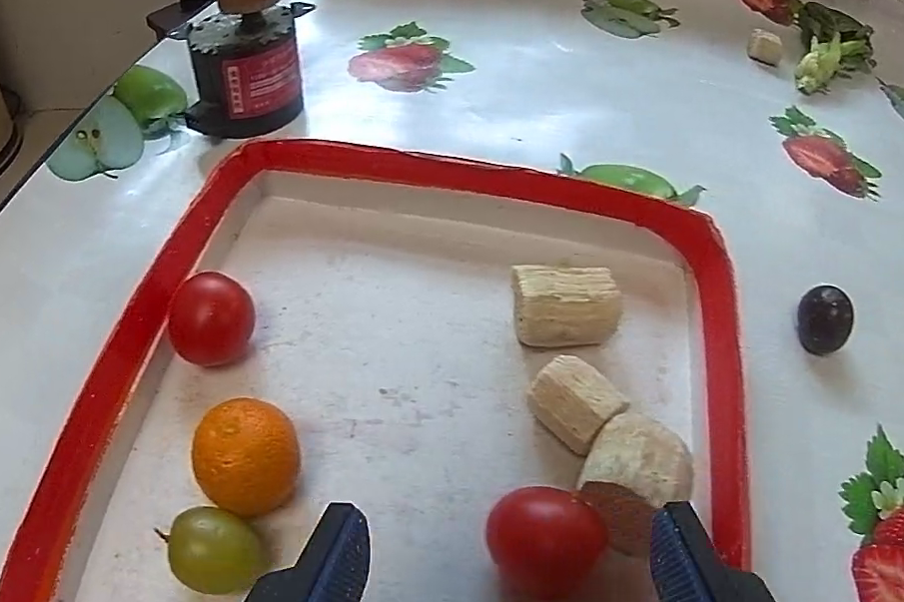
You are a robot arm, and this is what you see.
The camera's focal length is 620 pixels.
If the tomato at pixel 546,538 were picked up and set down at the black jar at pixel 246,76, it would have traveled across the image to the left.
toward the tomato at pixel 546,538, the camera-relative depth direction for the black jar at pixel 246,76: closer
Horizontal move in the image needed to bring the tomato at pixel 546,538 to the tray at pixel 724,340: right.
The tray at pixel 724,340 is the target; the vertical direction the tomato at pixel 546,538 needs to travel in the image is up.
